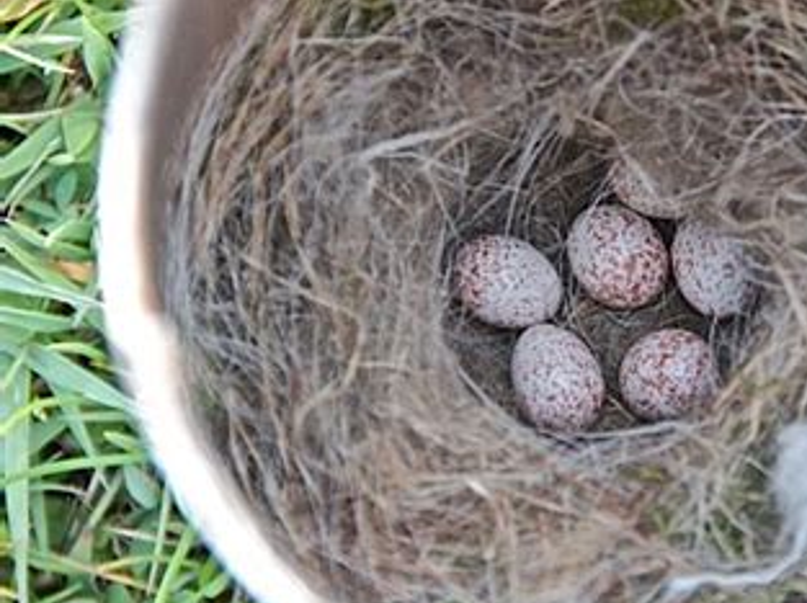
I'm about to grab the brown speckled egg located at (558, 380). How wide is it?
~1.2 centimetres
Range to the brown speckled egg located at (558, 380)?
~42.3 centimetres
